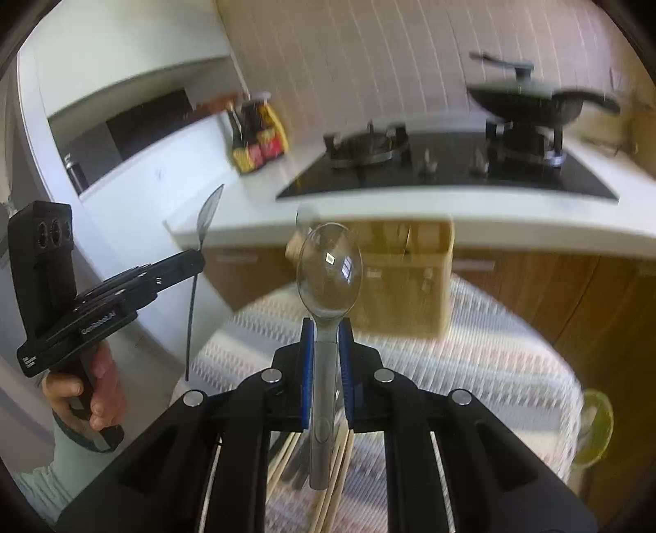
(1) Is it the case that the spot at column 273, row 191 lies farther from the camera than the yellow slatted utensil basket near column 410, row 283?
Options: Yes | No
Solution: Yes
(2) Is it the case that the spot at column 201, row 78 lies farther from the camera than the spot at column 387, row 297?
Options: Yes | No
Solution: Yes
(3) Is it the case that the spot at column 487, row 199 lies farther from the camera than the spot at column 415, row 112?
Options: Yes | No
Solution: No
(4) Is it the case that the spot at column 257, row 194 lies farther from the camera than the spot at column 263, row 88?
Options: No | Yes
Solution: No
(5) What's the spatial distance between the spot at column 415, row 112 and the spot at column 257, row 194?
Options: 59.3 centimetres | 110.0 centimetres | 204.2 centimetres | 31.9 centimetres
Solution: 59.3 centimetres
